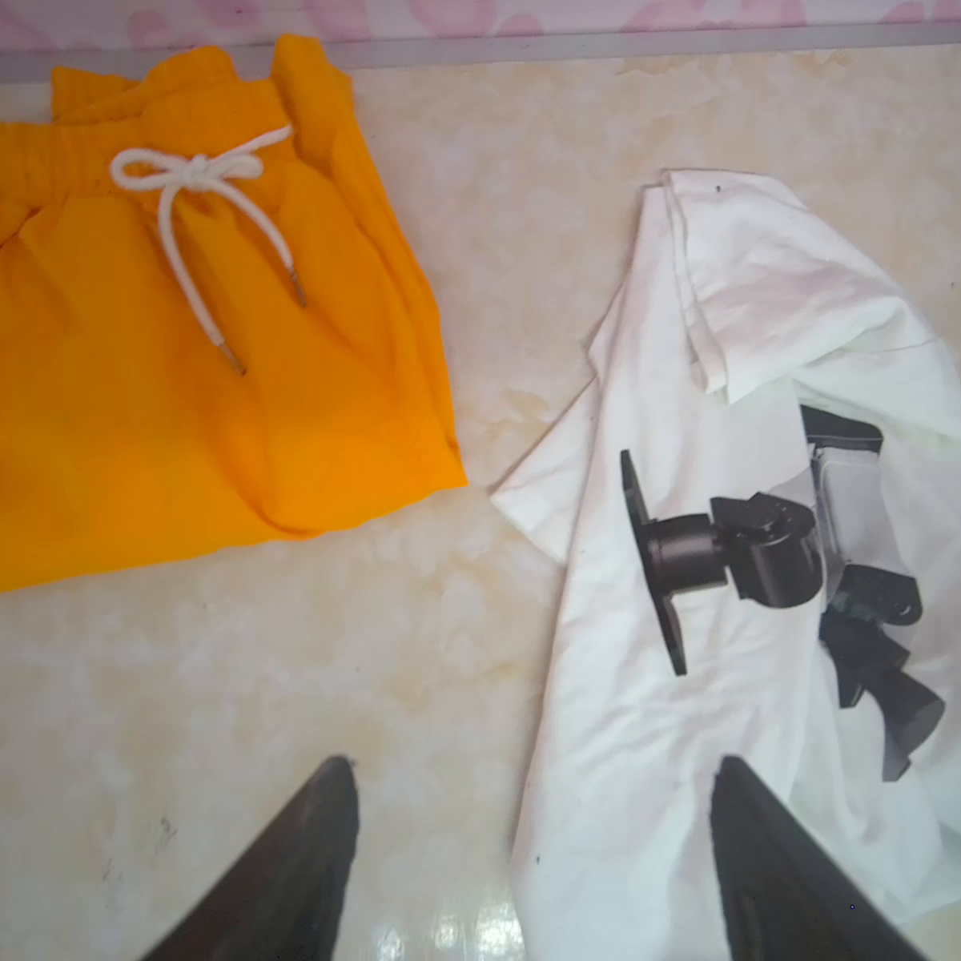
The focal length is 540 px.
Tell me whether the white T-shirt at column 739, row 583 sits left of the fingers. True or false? False.
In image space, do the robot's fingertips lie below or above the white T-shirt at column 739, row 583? Below.
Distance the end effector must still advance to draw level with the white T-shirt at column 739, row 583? Around 17cm.
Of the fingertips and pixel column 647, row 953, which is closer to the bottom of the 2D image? Pixel column 647, row 953.
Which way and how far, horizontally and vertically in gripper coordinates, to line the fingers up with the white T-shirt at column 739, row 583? Right by 11cm, down by 9cm.
